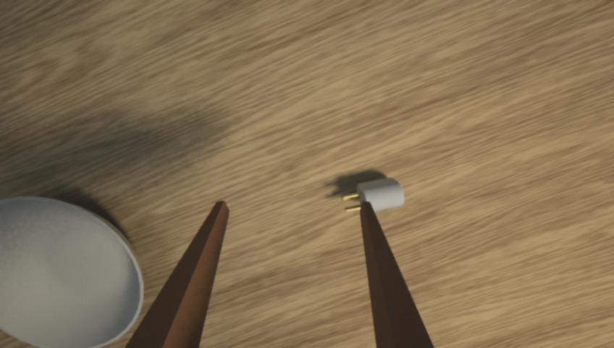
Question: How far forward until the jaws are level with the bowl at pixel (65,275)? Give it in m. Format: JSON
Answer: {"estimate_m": 0.020}

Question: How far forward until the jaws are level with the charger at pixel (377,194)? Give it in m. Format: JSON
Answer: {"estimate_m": 0.062}

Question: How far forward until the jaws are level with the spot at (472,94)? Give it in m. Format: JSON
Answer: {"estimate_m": 0.140}

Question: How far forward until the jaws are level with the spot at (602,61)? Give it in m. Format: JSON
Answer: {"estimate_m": 0.160}

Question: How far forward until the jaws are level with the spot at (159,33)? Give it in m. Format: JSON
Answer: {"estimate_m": 0.157}

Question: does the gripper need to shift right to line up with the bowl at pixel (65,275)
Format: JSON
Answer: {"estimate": false}

